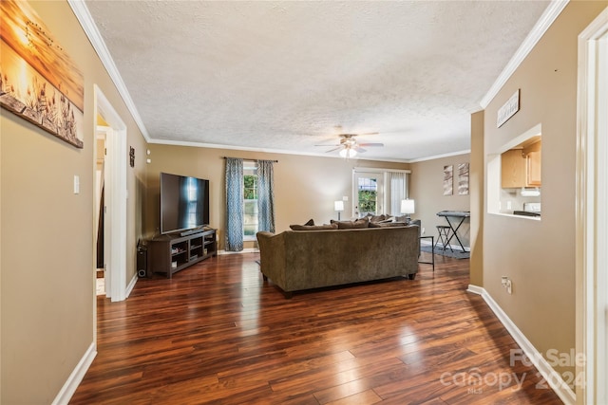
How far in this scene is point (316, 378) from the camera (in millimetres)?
1798

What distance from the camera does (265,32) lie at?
203 centimetres

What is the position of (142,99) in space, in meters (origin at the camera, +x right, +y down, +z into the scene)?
(-2.01, -1.29, 3.37)

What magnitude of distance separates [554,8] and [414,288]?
3.15 metres

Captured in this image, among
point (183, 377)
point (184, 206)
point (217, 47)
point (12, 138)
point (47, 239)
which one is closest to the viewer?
point (12, 138)

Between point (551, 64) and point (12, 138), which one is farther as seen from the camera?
point (551, 64)

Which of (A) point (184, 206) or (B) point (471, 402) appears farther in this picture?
(A) point (184, 206)

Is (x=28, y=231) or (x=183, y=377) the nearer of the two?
(x=28, y=231)

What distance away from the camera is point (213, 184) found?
240 inches

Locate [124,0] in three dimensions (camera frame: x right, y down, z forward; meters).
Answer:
(-1.13, -1.28, 1.71)

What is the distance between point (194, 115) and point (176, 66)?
1.50m

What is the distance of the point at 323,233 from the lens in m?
3.53

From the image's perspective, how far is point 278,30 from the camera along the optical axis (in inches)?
79.0

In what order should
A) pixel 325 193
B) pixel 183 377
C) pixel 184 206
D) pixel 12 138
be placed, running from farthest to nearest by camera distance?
pixel 325 193 → pixel 184 206 → pixel 183 377 → pixel 12 138

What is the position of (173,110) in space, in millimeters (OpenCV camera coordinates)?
(-1824, -1287, 3783)

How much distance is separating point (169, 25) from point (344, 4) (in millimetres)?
1244

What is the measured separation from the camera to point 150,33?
6.73 ft

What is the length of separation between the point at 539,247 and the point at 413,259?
2.24m

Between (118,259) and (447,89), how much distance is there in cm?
428

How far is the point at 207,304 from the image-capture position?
3.11m

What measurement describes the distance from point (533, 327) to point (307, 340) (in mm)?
1732

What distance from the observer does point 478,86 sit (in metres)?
2.95

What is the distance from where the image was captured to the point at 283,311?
293 centimetres
